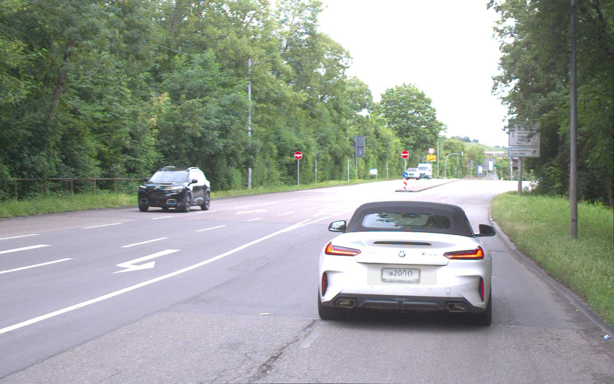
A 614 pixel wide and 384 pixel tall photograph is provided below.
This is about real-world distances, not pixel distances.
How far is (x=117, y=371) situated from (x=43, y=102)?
30.3 meters

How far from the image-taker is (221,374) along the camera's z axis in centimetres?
860

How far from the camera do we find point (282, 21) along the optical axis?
7485 centimetres

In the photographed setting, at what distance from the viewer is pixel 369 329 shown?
1134 centimetres

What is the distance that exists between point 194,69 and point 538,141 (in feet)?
73.1

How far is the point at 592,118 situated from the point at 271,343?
73.7 feet

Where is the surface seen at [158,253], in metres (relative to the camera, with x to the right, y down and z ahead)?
(-2.88, 1.27, 21.46)

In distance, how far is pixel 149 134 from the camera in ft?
162

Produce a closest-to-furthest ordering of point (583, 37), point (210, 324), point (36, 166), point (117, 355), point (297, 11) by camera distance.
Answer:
point (117, 355) < point (210, 324) < point (583, 37) < point (36, 166) < point (297, 11)

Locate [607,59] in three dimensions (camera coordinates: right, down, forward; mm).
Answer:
(8198, -3468, 29706)

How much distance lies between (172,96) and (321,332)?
1671 inches

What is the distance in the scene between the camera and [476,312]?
35.3 feet

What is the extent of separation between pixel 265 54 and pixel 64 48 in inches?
1430

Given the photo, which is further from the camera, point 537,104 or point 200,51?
point 200,51

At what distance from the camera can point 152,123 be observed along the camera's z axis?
5314 cm

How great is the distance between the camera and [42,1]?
35901mm

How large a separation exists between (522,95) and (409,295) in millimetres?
51994

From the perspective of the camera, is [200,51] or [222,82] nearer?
[222,82]

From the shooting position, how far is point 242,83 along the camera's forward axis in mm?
64120

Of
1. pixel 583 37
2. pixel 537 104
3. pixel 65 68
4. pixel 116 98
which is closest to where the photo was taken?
pixel 583 37

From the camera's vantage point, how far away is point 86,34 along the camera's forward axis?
3547 centimetres

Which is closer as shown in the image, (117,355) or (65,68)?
(117,355)

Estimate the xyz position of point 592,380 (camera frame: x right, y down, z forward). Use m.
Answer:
(2.27, 1.51, 8.66)
